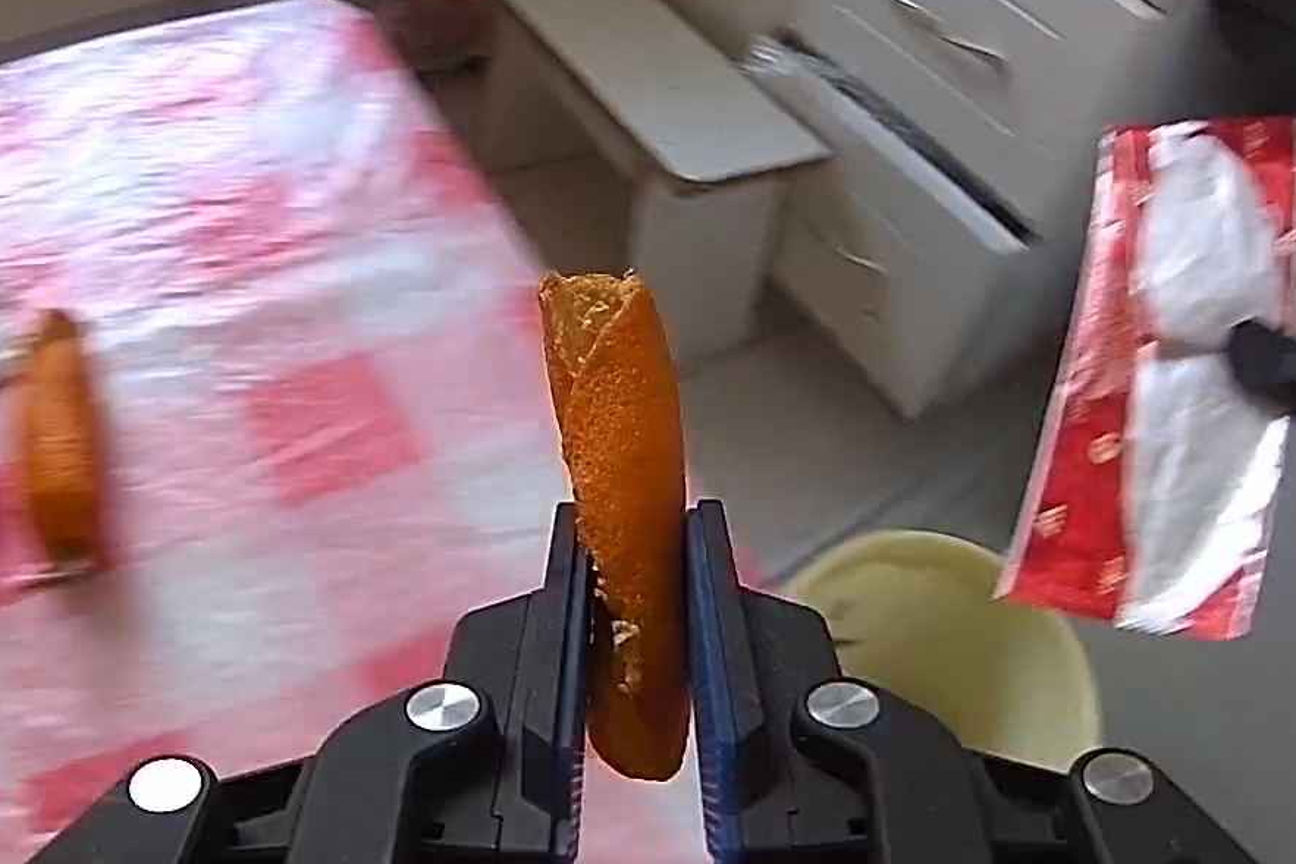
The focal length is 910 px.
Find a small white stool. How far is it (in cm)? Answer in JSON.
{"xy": [596, 62], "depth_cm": 81.9}
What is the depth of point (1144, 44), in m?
0.560
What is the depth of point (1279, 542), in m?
0.431
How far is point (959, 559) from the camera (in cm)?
51.9
